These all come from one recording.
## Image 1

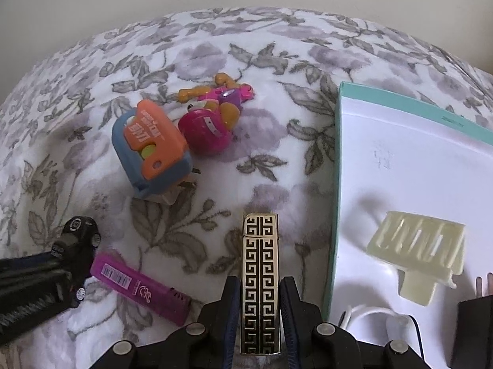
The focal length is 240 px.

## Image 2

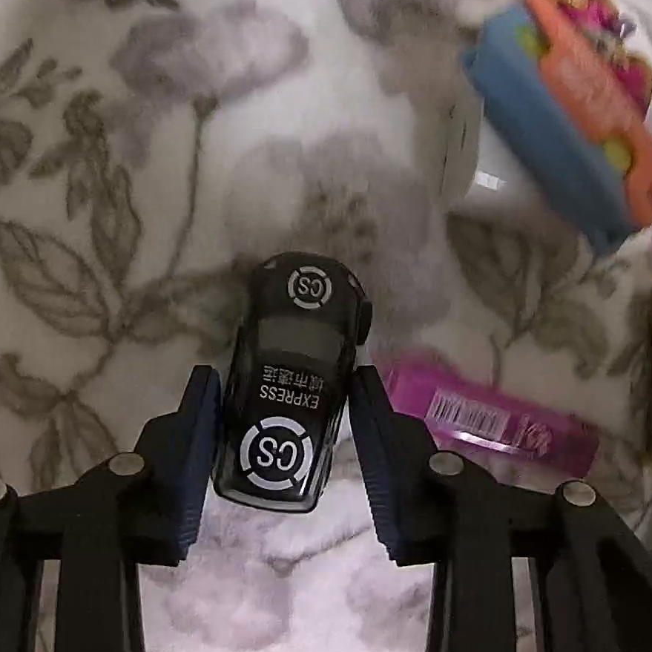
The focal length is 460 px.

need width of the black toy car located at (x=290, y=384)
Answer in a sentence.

That'd be about 1.2 inches.

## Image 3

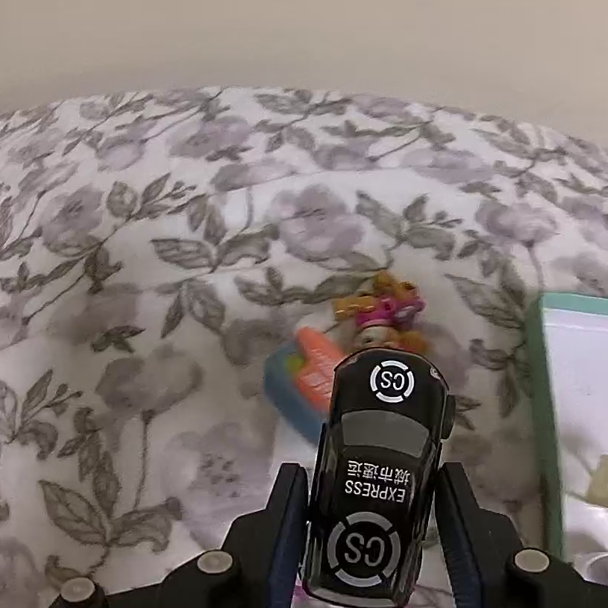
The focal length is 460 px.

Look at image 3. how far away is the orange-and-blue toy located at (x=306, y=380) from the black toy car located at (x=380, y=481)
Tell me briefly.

roughly 4.5 inches

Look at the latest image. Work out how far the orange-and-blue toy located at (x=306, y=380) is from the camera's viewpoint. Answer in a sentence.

That's 8.4 inches.

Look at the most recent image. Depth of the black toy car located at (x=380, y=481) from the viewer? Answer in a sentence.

The depth is 4.1 inches.

